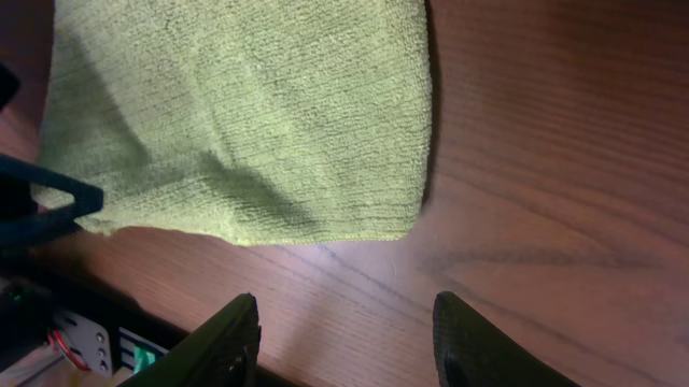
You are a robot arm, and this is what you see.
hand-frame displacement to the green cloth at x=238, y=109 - left 6 cm / up 3 cm / forward 14 cm
